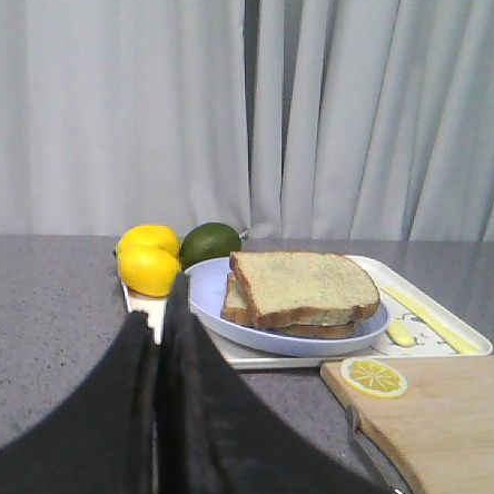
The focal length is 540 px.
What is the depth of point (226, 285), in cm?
66.3
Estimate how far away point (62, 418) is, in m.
0.07
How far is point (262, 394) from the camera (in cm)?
47.8
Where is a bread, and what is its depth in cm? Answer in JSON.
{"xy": [289, 285], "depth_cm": 55.8}
